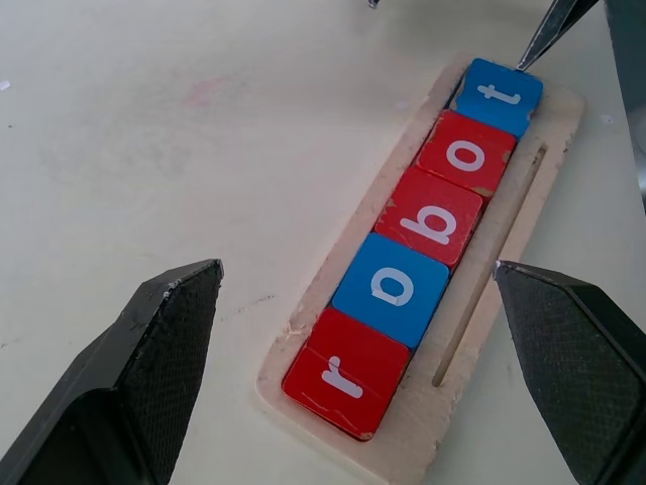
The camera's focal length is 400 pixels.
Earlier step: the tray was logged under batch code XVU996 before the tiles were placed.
- From where this photo was taken, how far away is the wooden tray at (549, 140)? Reply in plain English.
- Approximately 16.3 cm.
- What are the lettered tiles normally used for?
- Spelling out words
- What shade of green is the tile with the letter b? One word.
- Red
- Please report the distance between the lens and the point at (322, 471). Reply in plain English.
- Depth: 12.3 cm.
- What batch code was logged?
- XVU996
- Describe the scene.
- A light wooden tray on a pale surface holds a row of five red and blue tiles with white lowercase letters. Two dark gripper fingers reach in from the lower left and right. A dark pointed object touches the far end of the row.
